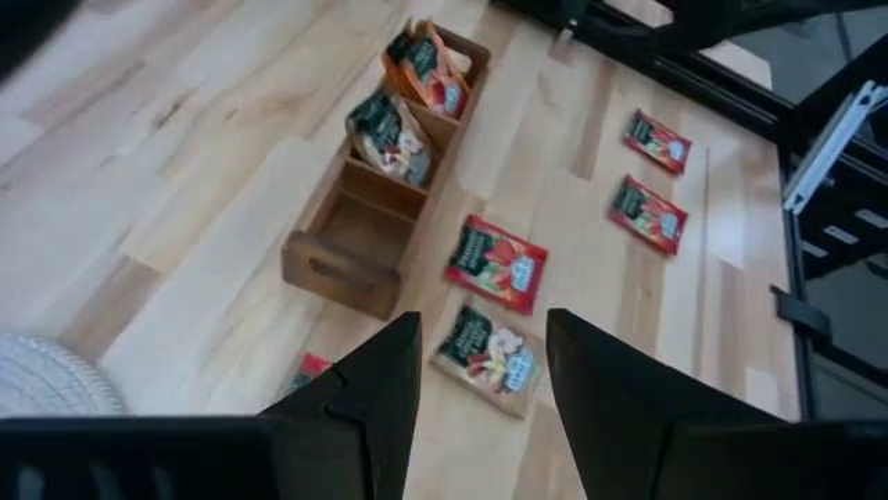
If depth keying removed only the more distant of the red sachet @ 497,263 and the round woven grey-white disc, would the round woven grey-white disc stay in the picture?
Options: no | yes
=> yes
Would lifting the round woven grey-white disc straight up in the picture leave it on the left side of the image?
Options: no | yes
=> yes
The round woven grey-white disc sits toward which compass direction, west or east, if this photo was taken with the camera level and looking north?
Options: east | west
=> west
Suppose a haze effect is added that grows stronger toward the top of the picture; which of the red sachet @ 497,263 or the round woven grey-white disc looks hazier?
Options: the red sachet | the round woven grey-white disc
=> the red sachet
